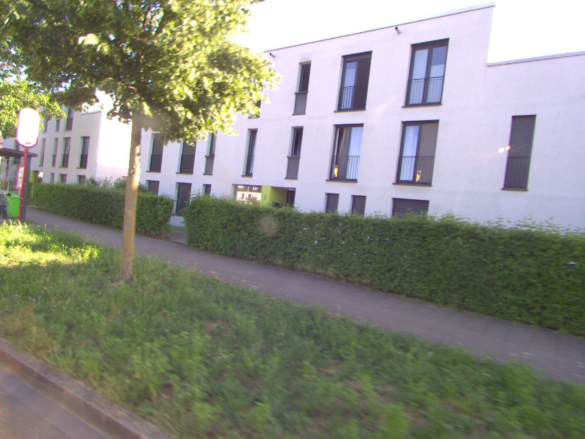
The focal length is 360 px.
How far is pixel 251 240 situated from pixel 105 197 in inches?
337

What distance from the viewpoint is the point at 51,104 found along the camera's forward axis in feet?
16.6

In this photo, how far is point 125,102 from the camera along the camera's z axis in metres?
4.41

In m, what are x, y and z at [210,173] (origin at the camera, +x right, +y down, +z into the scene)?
(-4.45, -2.37, 19.93)

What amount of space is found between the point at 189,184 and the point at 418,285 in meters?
16.4

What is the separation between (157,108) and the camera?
194 inches

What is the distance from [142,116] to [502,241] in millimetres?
5966

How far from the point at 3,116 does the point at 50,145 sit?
10.4m

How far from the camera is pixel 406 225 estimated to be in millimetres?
7240

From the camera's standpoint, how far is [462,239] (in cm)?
658

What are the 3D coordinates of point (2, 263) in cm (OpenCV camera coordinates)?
(-508, 74, 659)

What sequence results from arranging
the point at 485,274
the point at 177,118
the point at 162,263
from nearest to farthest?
the point at 177,118
the point at 485,274
the point at 162,263

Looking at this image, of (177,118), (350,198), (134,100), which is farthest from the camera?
(350,198)

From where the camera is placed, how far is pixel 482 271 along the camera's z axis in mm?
6304

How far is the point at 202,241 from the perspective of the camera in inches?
444

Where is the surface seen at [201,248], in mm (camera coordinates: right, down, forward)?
(-2750, 864, 11123)

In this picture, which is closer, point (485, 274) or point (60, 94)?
point (60, 94)

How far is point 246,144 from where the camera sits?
1847 centimetres

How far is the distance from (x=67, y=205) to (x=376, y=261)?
51.9 ft

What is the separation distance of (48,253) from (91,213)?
8.38m

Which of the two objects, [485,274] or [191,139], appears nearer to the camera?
[191,139]

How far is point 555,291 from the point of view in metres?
5.66

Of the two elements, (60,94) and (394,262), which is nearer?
(60,94)
